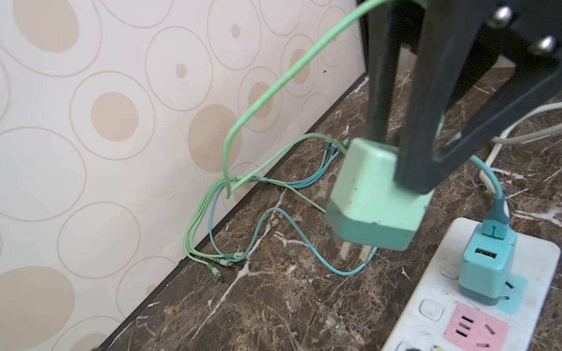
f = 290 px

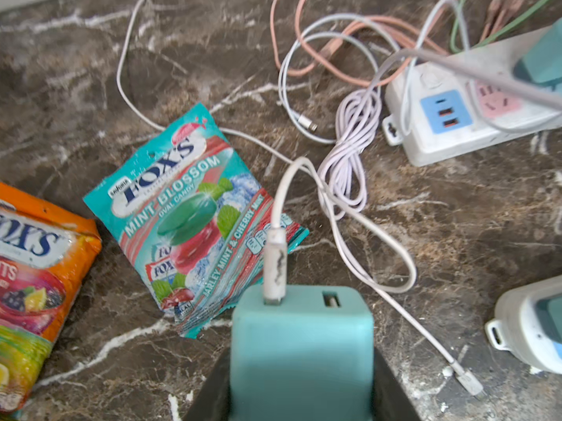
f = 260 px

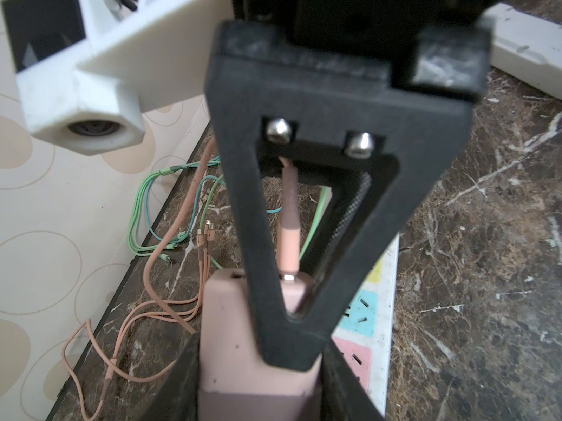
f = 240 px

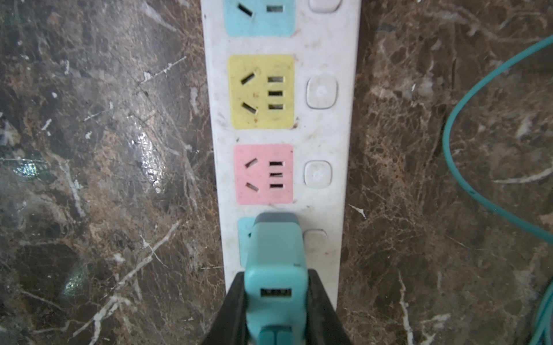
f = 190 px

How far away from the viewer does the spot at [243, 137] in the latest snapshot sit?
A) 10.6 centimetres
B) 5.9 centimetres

A)

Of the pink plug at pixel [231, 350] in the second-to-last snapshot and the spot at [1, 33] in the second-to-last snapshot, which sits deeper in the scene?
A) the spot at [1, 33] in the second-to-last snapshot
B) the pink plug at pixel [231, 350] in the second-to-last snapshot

A)

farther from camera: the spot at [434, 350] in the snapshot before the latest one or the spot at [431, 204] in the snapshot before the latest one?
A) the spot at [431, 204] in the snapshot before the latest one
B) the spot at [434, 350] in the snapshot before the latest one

A)

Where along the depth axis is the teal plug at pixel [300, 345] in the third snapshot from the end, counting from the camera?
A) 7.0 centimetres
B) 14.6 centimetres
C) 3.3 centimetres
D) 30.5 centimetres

A)

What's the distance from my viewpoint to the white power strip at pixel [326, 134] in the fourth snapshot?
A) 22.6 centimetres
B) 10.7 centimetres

B)

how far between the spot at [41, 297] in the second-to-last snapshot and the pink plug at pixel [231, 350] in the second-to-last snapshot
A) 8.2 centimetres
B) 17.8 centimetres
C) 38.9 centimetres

C)

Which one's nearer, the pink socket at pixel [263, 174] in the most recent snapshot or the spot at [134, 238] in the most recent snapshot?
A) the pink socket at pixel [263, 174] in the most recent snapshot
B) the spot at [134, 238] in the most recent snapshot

A)

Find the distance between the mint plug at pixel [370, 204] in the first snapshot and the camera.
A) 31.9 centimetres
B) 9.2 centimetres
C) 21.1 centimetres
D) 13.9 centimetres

D)

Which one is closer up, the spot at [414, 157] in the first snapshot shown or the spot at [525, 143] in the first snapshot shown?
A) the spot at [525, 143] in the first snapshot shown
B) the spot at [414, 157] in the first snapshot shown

B)

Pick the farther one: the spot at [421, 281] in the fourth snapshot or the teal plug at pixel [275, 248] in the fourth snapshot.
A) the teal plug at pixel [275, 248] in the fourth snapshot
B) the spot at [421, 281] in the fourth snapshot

B)

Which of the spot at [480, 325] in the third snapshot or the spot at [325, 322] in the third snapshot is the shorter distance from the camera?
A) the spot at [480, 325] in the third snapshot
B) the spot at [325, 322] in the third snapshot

B)

